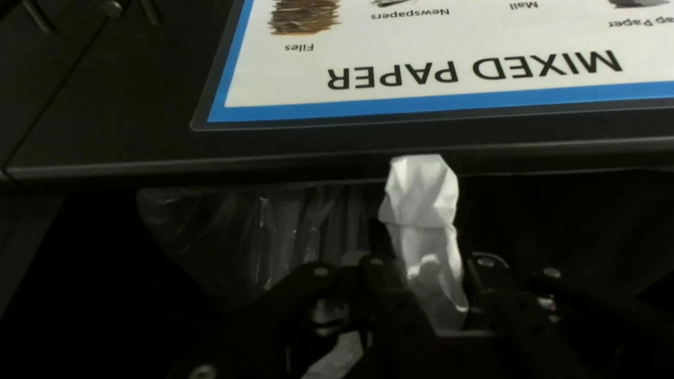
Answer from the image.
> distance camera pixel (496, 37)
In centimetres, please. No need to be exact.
About 22 cm
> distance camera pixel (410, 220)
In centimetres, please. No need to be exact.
About 15 cm
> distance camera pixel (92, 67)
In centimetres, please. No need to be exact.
About 23 cm
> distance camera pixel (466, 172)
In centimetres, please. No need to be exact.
About 18 cm
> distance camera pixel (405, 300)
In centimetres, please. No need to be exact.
About 10 cm
